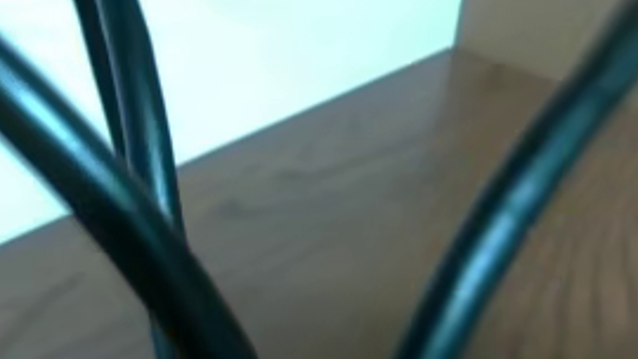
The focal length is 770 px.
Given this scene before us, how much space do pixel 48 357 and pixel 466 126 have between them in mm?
484

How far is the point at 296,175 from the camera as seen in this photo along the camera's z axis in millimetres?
650

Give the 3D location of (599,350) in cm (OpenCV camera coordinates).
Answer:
(17.7, 10.9, 49.0)

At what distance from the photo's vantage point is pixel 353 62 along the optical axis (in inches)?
30.91

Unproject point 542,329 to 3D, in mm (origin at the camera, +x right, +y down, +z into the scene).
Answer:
(144, 99, 503)

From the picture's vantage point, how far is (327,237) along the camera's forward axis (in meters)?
0.57

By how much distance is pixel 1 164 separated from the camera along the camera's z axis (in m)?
0.49

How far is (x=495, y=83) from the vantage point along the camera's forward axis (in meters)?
0.89

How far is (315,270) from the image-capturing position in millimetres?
534

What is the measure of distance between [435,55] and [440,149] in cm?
24.6

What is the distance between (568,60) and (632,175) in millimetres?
191

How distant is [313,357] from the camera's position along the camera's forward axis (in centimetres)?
45.4

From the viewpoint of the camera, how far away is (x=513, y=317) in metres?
0.51

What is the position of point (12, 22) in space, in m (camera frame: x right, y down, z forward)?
(-0.185, -0.094, 0.462)

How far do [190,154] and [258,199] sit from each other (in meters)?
0.07

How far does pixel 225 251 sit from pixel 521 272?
21.3 centimetres

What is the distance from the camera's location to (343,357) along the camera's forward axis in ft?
1.50
